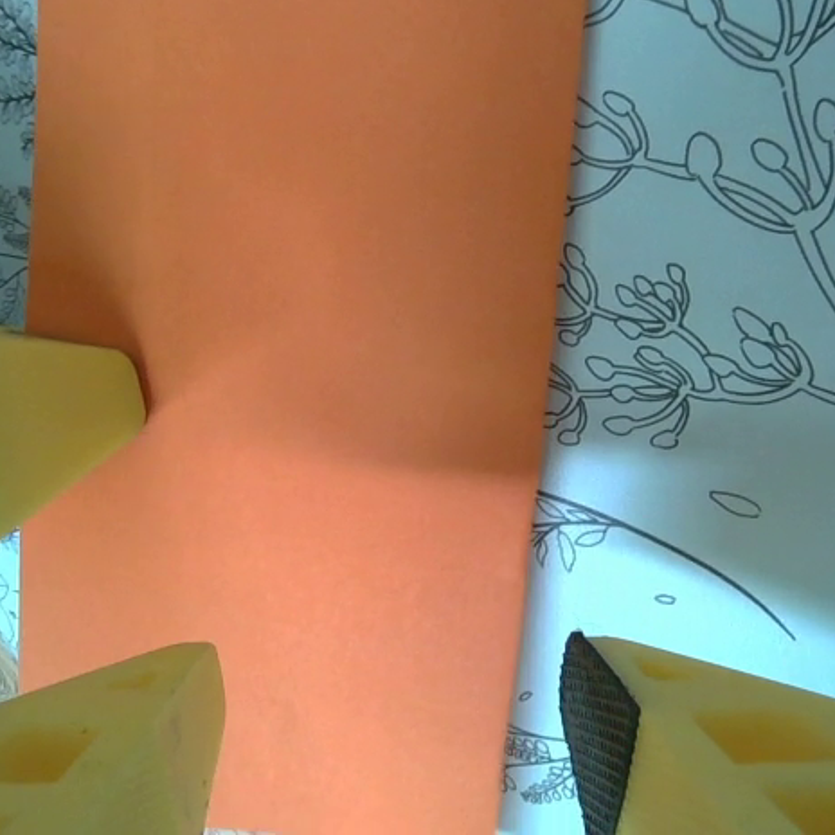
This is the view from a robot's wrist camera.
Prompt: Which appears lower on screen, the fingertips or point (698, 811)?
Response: Point (698, 811) is lower in the image.

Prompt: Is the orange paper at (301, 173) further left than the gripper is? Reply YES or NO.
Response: YES

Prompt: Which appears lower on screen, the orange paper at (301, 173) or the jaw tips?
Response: The jaw tips are lower in the image.

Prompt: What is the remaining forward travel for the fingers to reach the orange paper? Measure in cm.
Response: 5.0 cm or so.

